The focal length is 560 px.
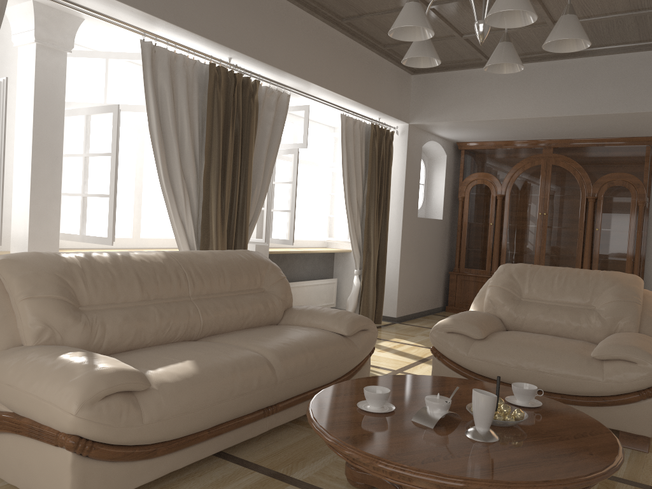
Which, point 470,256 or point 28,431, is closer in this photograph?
point 28,431

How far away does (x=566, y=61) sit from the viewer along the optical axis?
5.55 meters

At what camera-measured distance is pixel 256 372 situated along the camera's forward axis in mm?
2595

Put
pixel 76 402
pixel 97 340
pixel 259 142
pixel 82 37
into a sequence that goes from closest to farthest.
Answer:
1. pixel 76 402
2. pixel 97 340
3. pixel 82 37
4. pixel 259 142

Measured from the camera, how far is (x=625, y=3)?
427 centimetres

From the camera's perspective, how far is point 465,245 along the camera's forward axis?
24.9 feet

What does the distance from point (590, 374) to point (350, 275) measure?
3993mm

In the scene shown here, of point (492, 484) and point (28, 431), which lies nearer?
point (492, 484)

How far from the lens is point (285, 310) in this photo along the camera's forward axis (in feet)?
12.0

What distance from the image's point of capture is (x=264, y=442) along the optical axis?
2806 mm

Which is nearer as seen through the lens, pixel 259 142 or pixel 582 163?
pixel 259 142

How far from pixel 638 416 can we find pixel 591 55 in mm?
3724

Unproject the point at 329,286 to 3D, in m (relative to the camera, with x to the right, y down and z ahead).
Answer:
(0.04, 0.50, 6.78)

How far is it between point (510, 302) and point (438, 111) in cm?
305

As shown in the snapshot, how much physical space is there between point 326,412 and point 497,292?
2195mm

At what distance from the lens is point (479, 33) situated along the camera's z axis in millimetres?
2133

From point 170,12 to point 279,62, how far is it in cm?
110

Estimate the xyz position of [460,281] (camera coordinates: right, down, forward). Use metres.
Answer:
(1.81, 0.50, 7.58)

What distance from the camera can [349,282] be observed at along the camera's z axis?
6908mm

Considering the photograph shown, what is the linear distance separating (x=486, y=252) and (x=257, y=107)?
4.17 meters

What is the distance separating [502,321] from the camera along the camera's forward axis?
12.8 feet

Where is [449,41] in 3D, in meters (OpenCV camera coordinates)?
(1.17, -1.93, 5.36)

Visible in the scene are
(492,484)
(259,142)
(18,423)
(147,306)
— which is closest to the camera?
(492,484)
